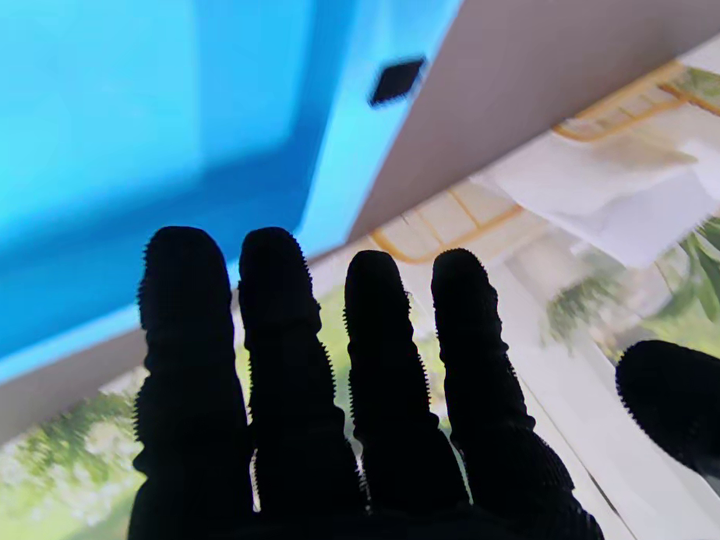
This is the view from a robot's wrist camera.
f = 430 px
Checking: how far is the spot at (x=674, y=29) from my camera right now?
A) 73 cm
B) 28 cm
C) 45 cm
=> C
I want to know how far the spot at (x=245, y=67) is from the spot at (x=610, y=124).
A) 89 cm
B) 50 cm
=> B
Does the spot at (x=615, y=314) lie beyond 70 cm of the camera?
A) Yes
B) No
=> B
